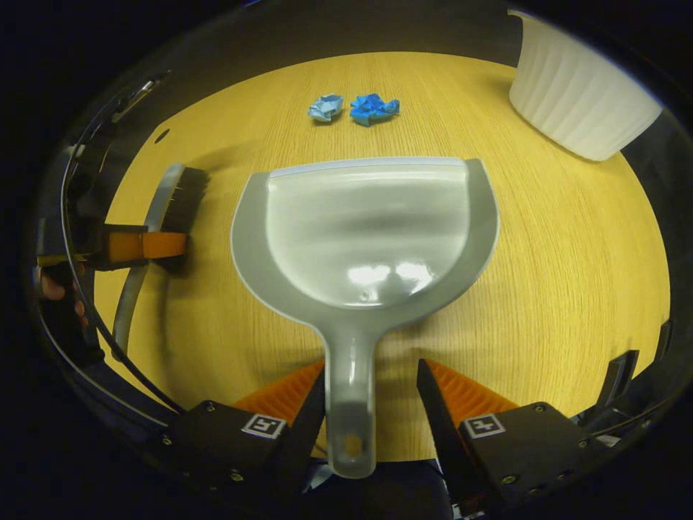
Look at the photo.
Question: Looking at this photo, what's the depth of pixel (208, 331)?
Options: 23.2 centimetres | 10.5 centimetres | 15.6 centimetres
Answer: 15.6 centimetres

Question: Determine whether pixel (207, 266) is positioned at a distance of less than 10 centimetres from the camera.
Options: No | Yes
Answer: No

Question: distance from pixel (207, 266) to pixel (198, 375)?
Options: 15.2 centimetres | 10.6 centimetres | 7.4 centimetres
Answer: 10.6 centimetres

